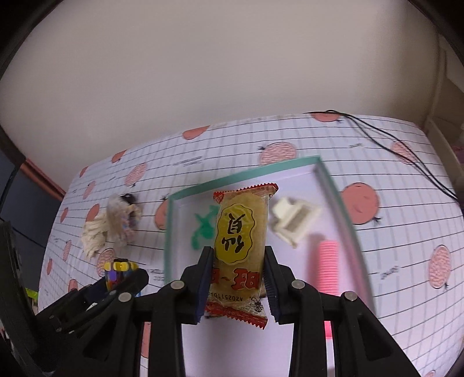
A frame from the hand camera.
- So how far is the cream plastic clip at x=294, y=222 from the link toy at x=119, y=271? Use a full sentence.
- The real-world distance between the cream plastic clip at x=294, y=222 and the link toy at x=119, y=271 is approximately 0.192m.
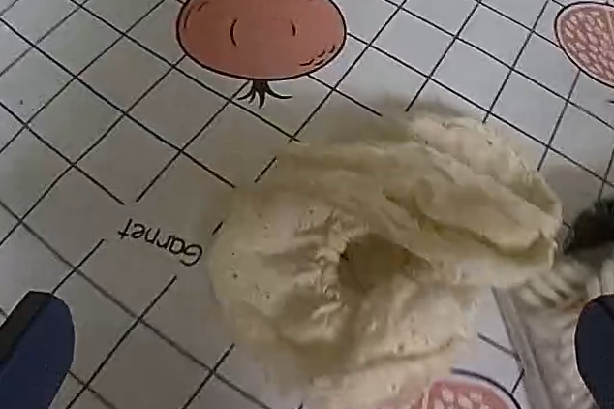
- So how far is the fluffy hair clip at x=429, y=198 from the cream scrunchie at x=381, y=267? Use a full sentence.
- The real-world distance between the fluffy hair clip at x=429, y=198 and the cream scrunchie at x=381, y=267 is approximately 0.024m.
